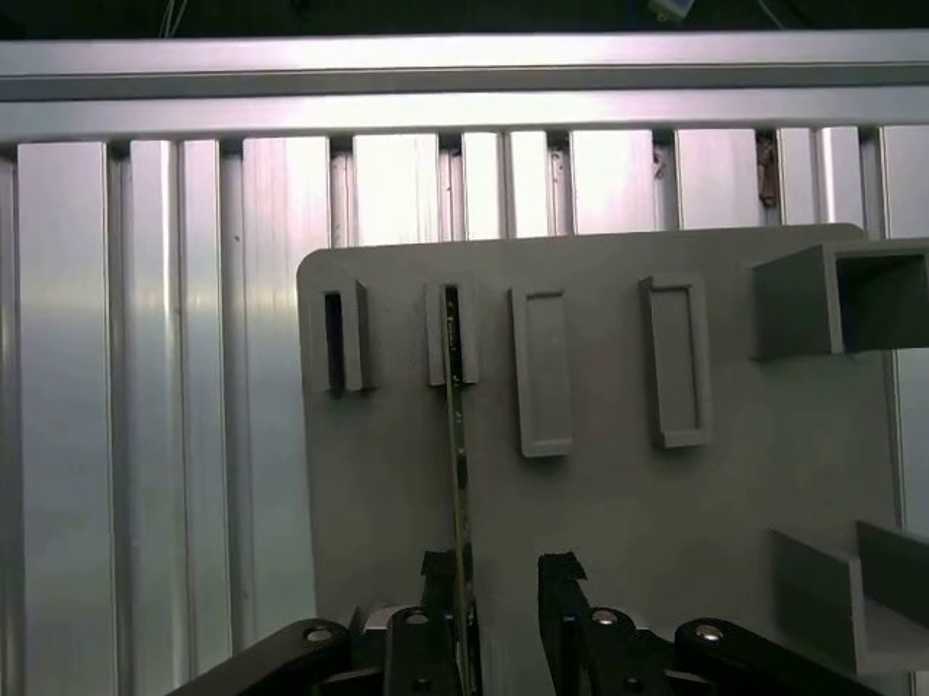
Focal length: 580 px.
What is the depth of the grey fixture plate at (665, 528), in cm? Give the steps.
Real size ≈ 20.7 cm
Edges: (309, 479), (889, 447)
Size in the image = sqrt((889 - 309)^2 + (479 - 447)^2) = 581 px
Depth = focal length * real size / size in the image = 580 * 20.7 / 581 = 20.7 cm
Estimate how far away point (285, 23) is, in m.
1.050
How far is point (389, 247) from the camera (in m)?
0.200
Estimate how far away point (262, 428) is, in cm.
20.4
